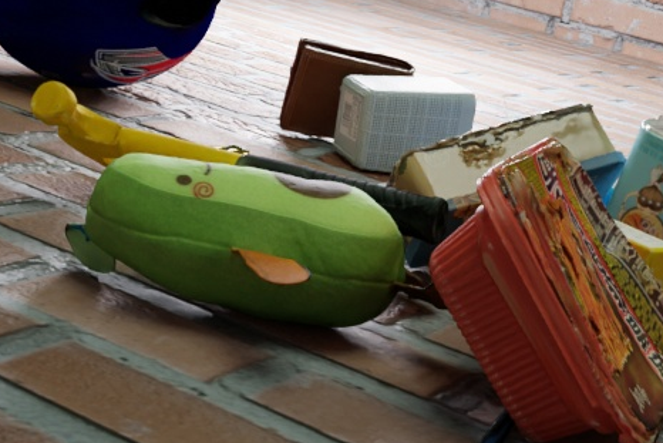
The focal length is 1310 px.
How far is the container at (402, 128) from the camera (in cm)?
127.1
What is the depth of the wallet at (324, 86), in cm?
132.7
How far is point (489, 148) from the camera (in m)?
0.933
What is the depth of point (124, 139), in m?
0.904
